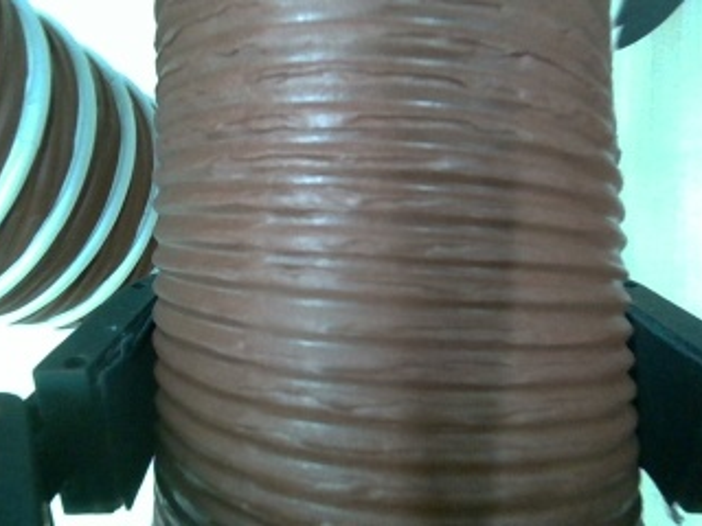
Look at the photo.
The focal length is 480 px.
How far from the camera would you say the cup @ (x=387, y=272) is?
5.4 centimetres.
Relative to pixel (x=196, y=62), how far back does pixel (x=82, y=198) sit?
4.8 centimetres.
Say the depth of pixel (x=178, y=27).
6.6 centimetres.
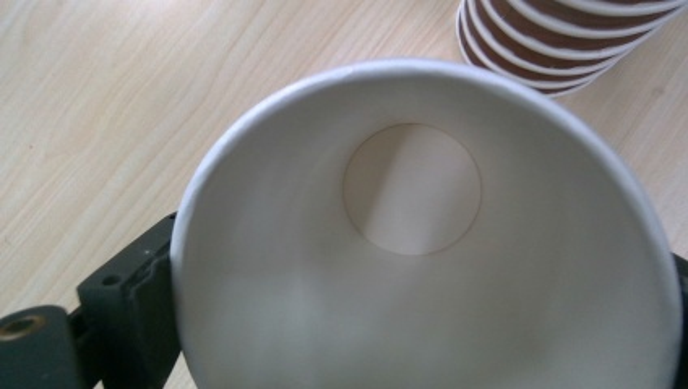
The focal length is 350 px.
How far from the camera would you say pixel (x=466, y=198) is?
14.3 centimetres.
Say the depth of the cup @ (x=422, y=243).
16.2 centimetres.
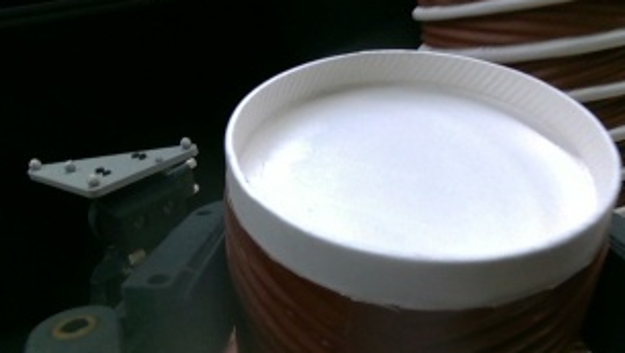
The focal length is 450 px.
How far from the camera would you say the cup @ (x=417, y=261) is?
5.2 centimetres.
Say the depth of pixel (x=203, y=280).
7.5 centimetres.
